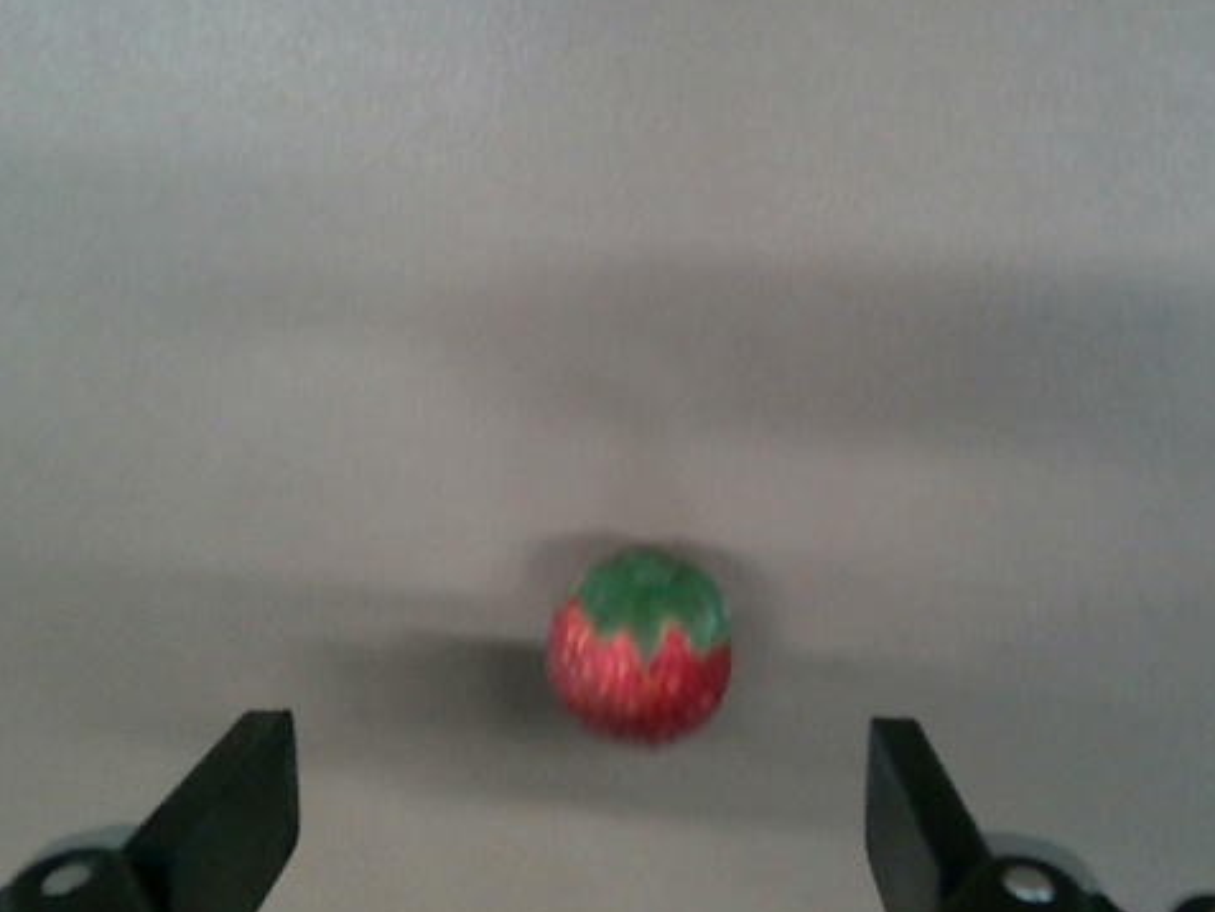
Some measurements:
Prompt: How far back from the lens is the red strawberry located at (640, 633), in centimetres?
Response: Looking through the camera, the red strawberry located at (640, 633) is about 16.1 cm away.

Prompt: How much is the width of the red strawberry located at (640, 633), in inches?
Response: The real-world width of the red strawberry located at (640, 633) is close to 1.2 in.

